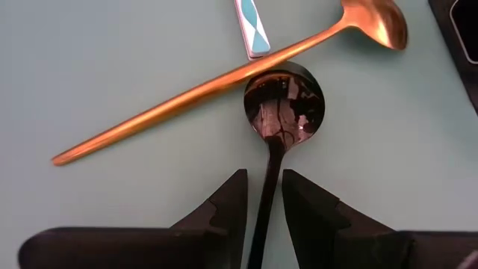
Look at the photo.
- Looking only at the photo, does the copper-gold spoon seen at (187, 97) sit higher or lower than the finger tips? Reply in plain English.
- In the photo, the copper-gold spoon seen at (187, 97) appears higher than the finger tips.
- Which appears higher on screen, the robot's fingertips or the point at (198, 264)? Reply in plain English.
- The robot's fingertips are higher in the photo.
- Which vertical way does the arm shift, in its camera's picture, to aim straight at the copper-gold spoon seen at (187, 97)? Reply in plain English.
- Shift up.
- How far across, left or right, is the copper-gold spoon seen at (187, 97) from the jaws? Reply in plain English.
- Looks like 3 cm left.
